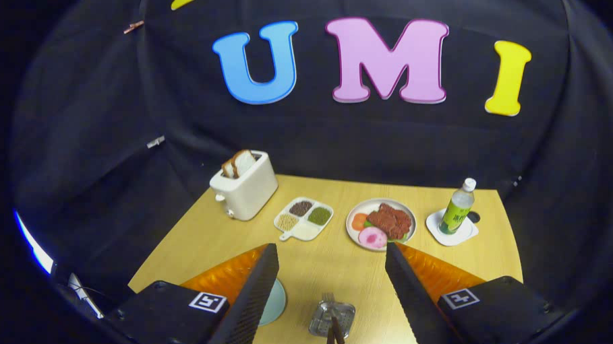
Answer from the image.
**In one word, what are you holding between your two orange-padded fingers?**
Nothing

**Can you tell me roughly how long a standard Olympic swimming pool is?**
A standard Olympic swimming pool is 50 metres long.

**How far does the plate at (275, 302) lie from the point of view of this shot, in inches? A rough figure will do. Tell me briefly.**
About 17 in from the camera.

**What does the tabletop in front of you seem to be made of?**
The tabletop seems to be made of light-coloured wood.

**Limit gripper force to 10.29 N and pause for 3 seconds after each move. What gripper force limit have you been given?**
My gripper force is limited to 10.29 N.

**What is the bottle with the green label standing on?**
A white coaster

